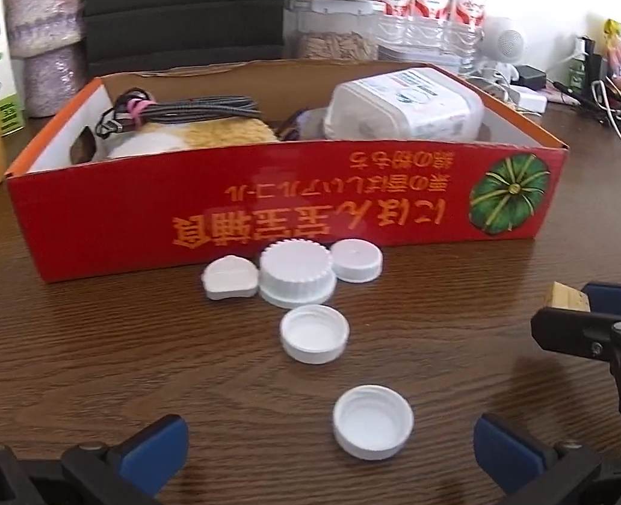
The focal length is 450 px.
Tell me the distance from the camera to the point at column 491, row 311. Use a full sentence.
The distance from the camera to the point at column 491, row 311 is 8.8 inches.
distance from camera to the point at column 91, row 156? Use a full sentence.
The camera depth at the point at column 91, row 156 is 12.2 inches.
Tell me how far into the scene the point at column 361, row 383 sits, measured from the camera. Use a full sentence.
Seen from the camera, the point at column 361, row 383 lies at a depth of 7.2 inches.
